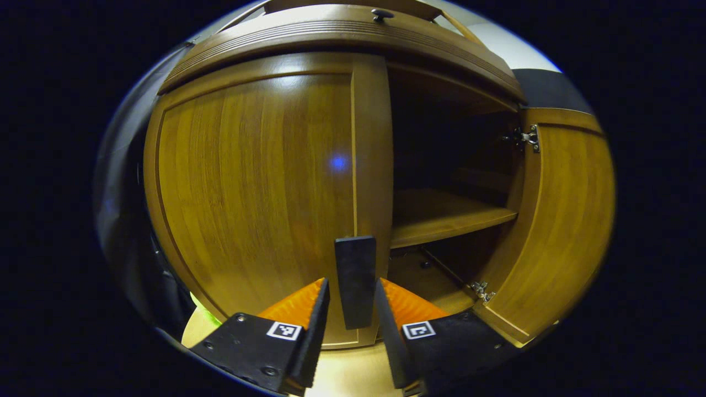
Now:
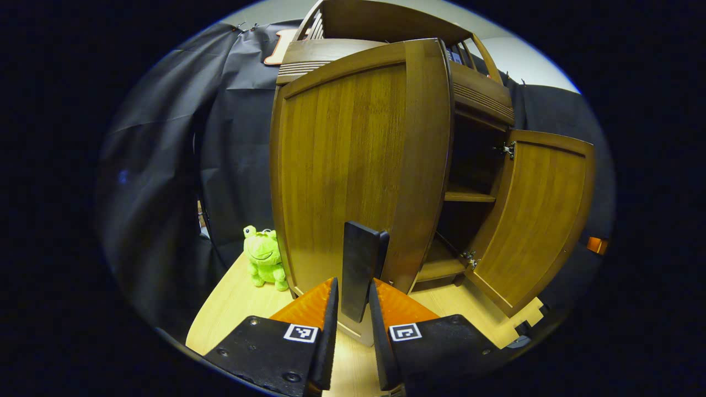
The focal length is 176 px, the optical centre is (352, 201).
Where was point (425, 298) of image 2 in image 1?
hidden
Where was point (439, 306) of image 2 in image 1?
hidden
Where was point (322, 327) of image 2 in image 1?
on the gripper
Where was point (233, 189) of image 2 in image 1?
hidden
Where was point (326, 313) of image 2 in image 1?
on the gripper
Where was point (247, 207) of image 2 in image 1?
hidden
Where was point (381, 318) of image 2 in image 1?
on the gripper
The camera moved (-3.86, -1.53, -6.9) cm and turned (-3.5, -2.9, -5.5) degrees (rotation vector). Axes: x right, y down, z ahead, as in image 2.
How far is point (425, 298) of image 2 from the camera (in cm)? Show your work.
Match in image 1: hidden, so can't triangulate
Depth by eye ≈ 33.7 cm
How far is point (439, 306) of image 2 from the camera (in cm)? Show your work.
Match in image 1: hidden, so can't triangulate
Depth by eye ≈ 30.6 cm
